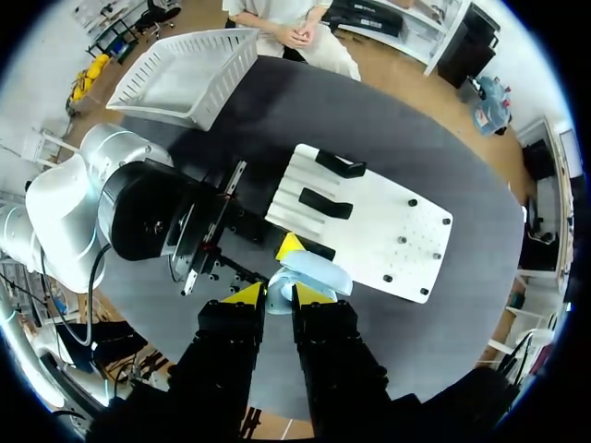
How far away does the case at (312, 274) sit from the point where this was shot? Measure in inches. ~4.3 in
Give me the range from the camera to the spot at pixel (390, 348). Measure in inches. ~9.4 in
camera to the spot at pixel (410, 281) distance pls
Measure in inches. ~9.6 in
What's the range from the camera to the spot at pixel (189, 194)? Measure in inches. ~5.5 in
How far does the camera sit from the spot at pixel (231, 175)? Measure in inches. ~6.0 in
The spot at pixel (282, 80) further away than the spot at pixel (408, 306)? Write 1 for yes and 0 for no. 1
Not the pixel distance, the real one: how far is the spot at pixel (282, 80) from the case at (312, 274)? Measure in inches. ~14.0 in
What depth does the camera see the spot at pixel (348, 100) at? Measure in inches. ~11.6 in
